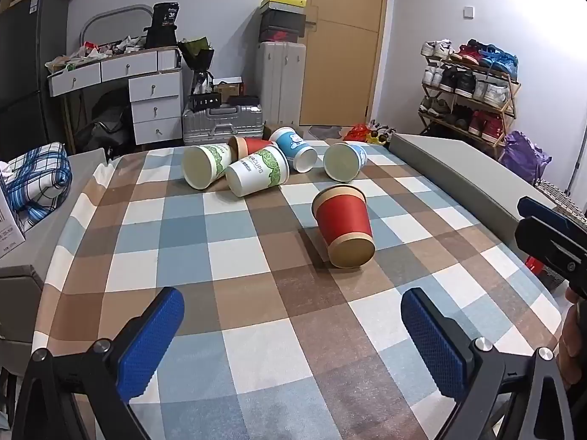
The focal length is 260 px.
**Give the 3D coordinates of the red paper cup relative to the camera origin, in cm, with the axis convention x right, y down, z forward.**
(5.4, 1.0, 27.3)

